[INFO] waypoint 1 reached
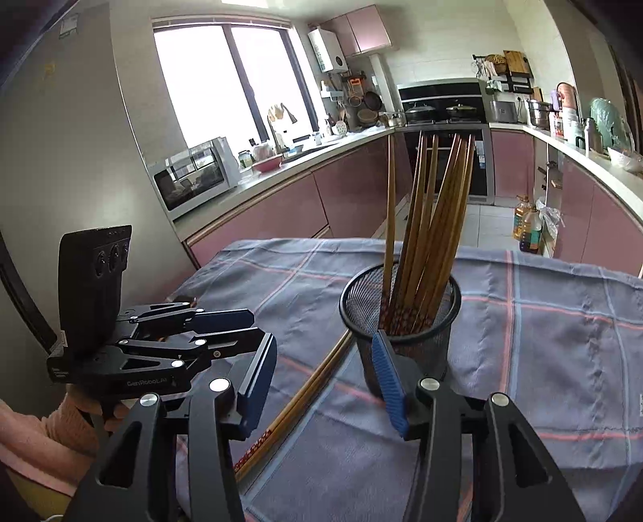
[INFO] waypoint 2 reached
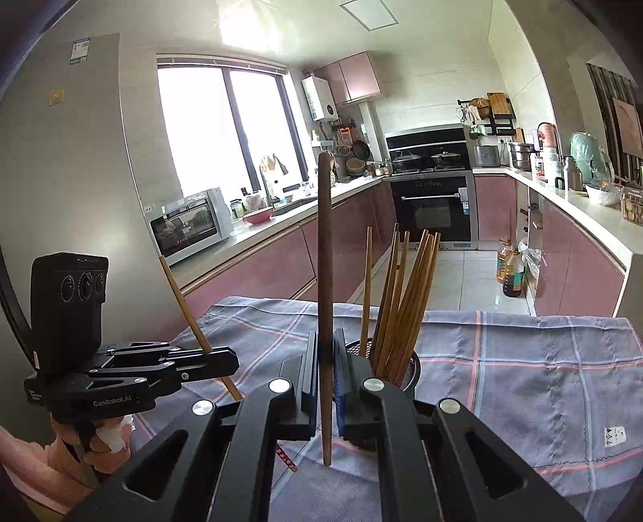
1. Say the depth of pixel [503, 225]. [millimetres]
1794
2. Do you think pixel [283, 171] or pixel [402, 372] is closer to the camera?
pixel [402, 372]
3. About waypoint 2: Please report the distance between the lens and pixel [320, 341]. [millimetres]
110
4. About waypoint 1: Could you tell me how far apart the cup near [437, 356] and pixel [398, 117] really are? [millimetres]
2726
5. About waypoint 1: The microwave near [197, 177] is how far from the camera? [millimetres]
855
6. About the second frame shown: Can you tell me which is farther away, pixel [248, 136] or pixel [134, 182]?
pixel [248, 136]
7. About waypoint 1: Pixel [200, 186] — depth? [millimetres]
879
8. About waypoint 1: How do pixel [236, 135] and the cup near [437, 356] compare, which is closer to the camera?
cup near [437, 356]
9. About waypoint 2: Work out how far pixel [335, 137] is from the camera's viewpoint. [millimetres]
2485
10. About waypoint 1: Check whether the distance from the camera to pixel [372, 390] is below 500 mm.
Yes.
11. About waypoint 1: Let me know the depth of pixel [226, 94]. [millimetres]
1314
